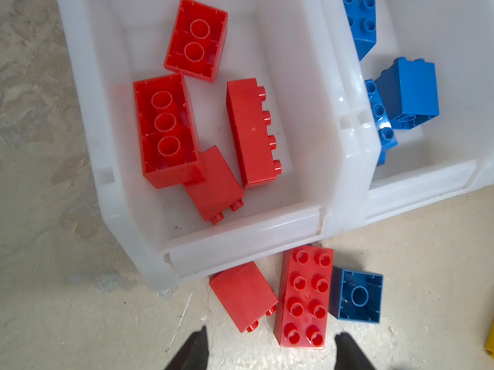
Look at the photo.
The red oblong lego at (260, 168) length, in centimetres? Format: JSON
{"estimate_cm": 6.6}
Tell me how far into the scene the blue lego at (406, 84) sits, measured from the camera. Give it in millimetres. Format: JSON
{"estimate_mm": 196}
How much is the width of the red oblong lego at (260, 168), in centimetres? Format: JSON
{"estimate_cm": 2.2}
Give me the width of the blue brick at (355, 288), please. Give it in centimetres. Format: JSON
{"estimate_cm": 3.7}
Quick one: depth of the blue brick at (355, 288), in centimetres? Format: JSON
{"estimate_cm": 18.8}
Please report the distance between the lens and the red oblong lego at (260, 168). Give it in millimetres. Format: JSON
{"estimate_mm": 170}
